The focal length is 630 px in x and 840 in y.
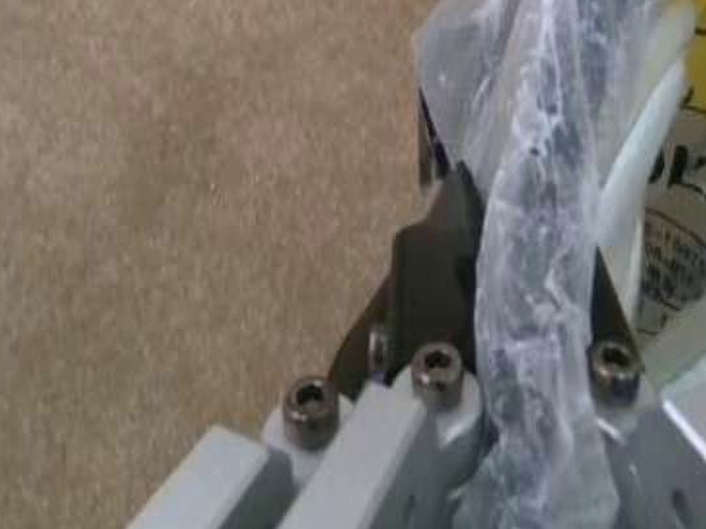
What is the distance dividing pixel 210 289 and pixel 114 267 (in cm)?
5.5

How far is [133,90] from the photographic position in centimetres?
43.1

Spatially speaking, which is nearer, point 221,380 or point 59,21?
point 221,380

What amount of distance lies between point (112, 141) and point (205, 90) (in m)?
0.066

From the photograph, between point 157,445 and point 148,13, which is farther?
point 148,13

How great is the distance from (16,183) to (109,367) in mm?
103

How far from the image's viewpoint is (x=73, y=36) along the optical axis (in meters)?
0.434

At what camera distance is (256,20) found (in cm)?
47.4

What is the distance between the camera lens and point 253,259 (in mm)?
408

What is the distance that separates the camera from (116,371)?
0.369m

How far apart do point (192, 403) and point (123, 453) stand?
1.53 inches

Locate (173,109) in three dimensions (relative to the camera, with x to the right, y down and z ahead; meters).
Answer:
(-0.117, -0.078, 0.433)

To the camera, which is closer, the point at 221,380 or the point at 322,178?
the point at 221,380

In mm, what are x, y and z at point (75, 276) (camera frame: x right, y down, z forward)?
(-156, 5, 381)

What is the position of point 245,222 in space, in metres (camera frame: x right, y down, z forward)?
(-0.067, -0.021, 0.417)

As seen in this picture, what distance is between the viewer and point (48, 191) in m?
0.395

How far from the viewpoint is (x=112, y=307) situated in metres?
0.380

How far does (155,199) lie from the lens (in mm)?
408

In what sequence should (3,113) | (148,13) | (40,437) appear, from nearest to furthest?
(40,437) → (3,113) → (148,13)

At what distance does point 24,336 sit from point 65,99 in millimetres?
120

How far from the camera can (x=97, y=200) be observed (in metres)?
0.400

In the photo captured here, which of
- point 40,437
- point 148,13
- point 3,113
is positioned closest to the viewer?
point 40,437

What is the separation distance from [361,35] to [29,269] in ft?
0.844
